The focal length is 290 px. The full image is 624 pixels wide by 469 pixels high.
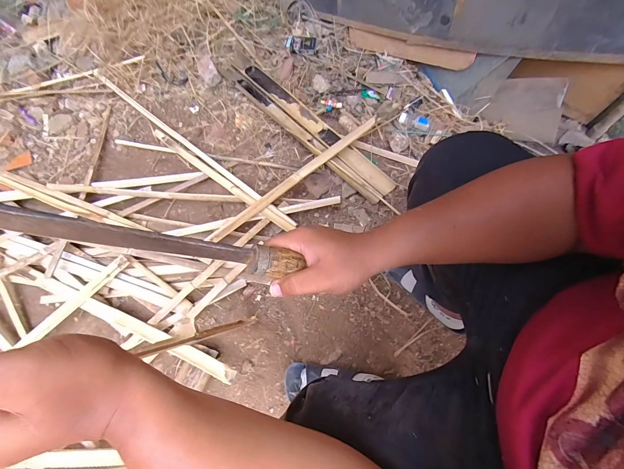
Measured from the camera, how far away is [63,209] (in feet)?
2.75

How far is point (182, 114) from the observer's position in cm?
103.9

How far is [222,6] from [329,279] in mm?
1327

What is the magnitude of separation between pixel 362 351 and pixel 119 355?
1.984ft

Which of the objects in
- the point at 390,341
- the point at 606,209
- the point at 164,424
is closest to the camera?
the point at 164,424

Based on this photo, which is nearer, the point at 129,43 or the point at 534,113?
the point at 534,113

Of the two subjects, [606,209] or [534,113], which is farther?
[534,113]

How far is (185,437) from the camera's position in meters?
0.19

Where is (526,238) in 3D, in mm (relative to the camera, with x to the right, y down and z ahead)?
(223, 4, 301)

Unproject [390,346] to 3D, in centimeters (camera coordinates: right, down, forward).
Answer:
(19.3, 27.2, 70.8)

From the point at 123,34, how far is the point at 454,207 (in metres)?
1.33

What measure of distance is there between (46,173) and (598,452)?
1.36 m

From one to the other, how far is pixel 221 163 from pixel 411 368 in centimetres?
80.1

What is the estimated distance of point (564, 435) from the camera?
0.726 ft

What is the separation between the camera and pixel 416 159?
0.91m

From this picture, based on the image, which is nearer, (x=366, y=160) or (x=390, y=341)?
(x=390, y=341)

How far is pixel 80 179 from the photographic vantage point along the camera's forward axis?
36.94 inches

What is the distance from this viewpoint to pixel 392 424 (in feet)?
0.98

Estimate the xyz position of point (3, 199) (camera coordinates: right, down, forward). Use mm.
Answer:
(-918, -105, 862)

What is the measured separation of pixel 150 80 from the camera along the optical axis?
108.1 cm

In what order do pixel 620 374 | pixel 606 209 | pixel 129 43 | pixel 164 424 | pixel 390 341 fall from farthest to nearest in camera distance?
pixel 129 43
pixel 390 341
pixel 606 209
pixel 620 374
pixel 164 424

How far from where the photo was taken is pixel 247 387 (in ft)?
2.27

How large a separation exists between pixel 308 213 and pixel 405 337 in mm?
413
